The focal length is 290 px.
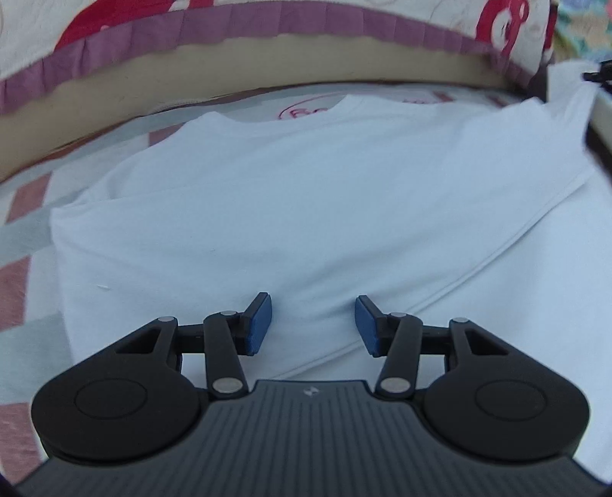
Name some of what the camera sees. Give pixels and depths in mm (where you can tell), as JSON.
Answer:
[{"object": "shirt", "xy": [306, 199], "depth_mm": 206}, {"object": "patterned bedsheet", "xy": [23, 245]}]

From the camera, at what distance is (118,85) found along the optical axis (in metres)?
0.248

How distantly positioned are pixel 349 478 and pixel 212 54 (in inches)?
14.91

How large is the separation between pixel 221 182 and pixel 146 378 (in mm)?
172

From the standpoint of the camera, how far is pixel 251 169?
0.723ft

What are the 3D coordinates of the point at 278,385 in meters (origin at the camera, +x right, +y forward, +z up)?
(-0.007, 0.064, -0.033)

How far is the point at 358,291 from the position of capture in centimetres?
16.5

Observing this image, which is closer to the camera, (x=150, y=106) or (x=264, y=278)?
(x=264, y=278)

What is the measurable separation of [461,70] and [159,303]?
0.620m

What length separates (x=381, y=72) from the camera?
1.289 ft

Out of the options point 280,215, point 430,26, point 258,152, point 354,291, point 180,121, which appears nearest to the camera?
point 354,291

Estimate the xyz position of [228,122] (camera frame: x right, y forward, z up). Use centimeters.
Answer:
(-7.9, 26.1, 12.1)

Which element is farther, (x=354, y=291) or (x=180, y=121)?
(x=180, y=121)

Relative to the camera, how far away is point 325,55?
0.338 metres

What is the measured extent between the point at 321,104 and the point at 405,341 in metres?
0.307

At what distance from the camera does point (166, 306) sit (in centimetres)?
15.1

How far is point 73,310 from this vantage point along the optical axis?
5.54 inches

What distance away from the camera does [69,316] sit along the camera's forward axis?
0.138 meters
